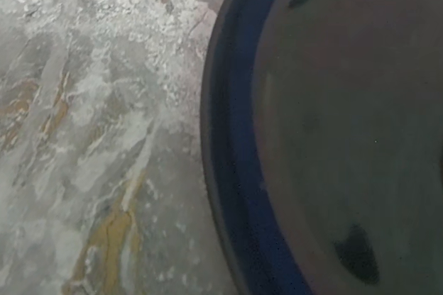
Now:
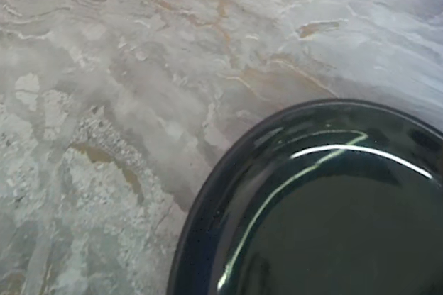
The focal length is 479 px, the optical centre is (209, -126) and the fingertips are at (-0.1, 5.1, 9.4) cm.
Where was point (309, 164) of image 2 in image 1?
out of view
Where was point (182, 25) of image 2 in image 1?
out of view
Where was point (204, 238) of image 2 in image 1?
[241, 22]
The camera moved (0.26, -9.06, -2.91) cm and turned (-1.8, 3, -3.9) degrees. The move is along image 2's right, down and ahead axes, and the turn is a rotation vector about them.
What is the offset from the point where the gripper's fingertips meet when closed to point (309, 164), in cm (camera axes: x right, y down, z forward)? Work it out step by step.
Match in image 1: out of view, so can't triangulate
Estimated depth ≈ 20.3 cm
Right of the camera ≈ 4.2 cm
Down from the camera ≈ 11.5 cm
From the fingertips = (right, down, depth) − fingertips = (4.2, 11.5, 20.3) − (-0.1, 5.1, 9.4) = (4.3, 6.4, 10.9) cm
Between the fingers? no
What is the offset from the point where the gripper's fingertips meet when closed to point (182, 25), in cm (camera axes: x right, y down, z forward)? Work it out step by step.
Match in image 1: out of view, so can't triangulate
Estimated depth ≈ 25.1 cm
Right of the camera ≈ -1.4 cm
Down from the camera ≈ 7.4 cm
From the fingertips = (right, down, depth) − fingertips = (-1.4, 7.4, 25.1) − (-0.1, 5.1, 9.4) = (-1.3, 2.3, 15.7) cm
Between the fingers? no
